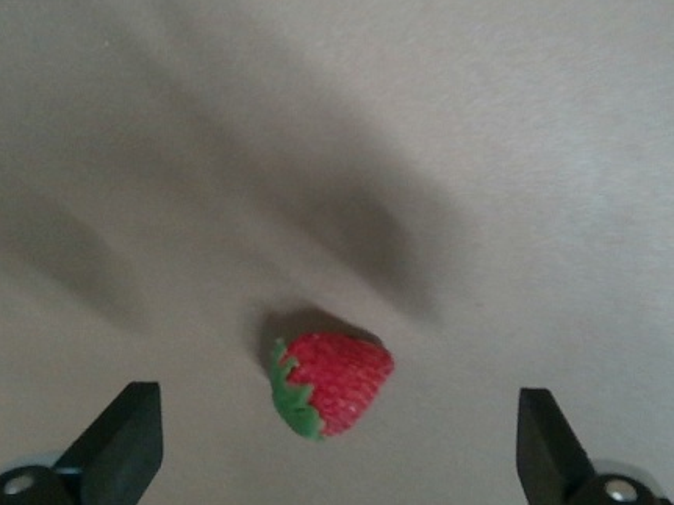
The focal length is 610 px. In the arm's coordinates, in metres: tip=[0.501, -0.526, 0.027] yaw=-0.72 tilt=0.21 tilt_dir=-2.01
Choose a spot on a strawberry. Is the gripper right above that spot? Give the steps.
Strawberry: at (327, 377)
Where the gripper would land: (340, 408)
Gap right in the picture ≈ -0.004 m
Gap up in the picture ≈ 0.009 m
Picture right, in the arm's axes = (cos(yaw), sin(yaw)) = (cos(-0.72), sin(-0.72)) = (0.752, -0.659)
Picture up, in the arm's axes = (-sin(yaw), cos(yaw)) = (0.659, 0.752)
Move = gap right * picture right + gap up * picture up = -0.004 * (0.752, -0.659) + 0.009 * (0.659, 0.752) = (0.003, 0.009) m
New position = tip + move = (0.501, -0.526) + (0.003, 0.009) = (0.504, -0.517) m
Length of the move = sqrt(0.003^2 + 0.009^2) = 0.009 m
Lined up (within 0.02 m)? 0.009 < 0.02, so yes
